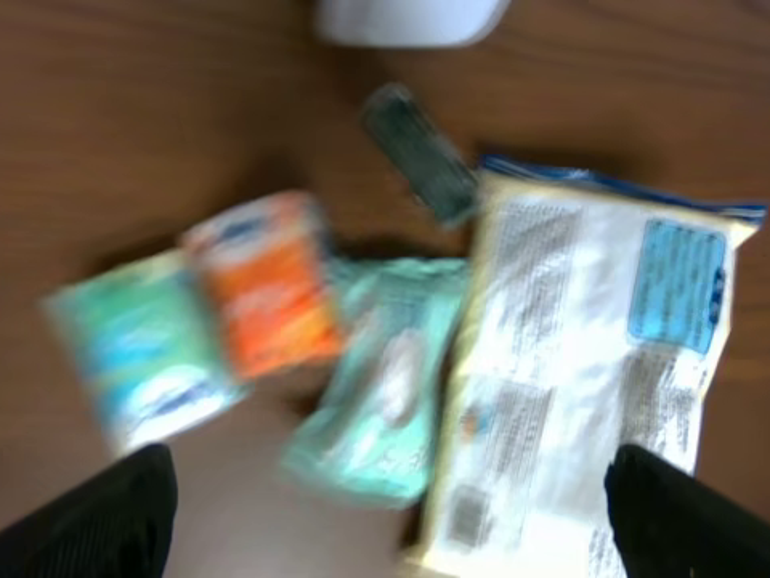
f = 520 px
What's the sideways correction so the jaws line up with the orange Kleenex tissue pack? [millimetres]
58 to the left

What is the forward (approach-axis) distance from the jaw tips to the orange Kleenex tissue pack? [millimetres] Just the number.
141

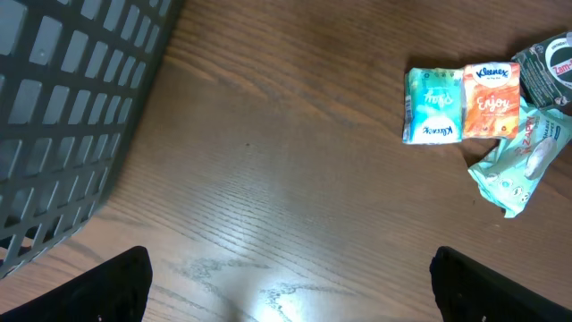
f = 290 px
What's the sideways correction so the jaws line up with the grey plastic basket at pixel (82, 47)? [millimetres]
131 to the left

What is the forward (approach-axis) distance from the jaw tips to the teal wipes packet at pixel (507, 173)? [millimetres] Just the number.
179

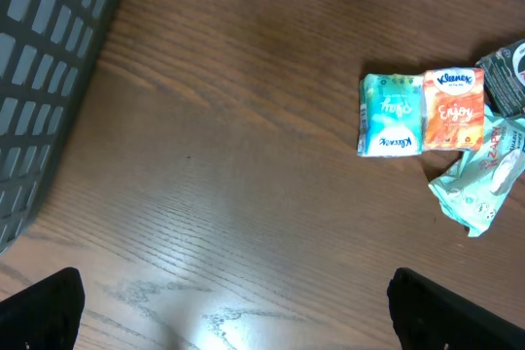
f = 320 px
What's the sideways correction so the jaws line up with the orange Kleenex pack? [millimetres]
199 to the right

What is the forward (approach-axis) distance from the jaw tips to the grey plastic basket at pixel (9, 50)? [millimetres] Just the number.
126

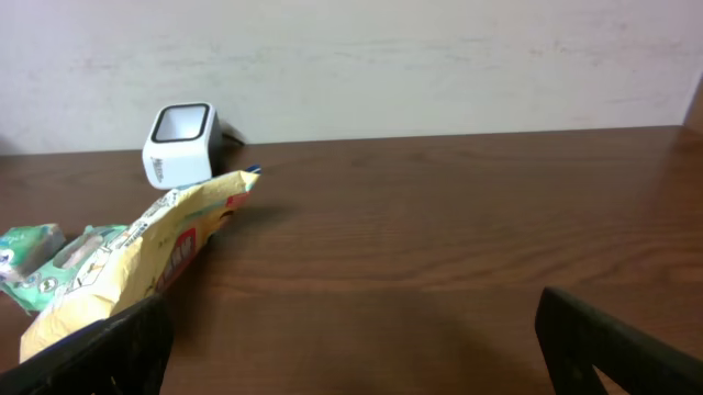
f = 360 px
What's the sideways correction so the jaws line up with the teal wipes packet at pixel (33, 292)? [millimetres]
262 to the left

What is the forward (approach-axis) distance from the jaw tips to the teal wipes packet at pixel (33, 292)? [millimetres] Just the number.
159

